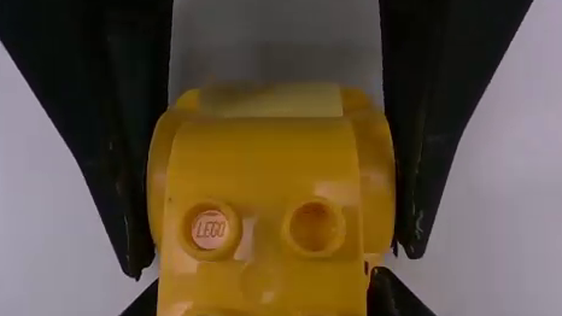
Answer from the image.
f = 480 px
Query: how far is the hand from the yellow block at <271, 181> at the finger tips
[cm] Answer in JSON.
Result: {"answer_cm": 3.1}
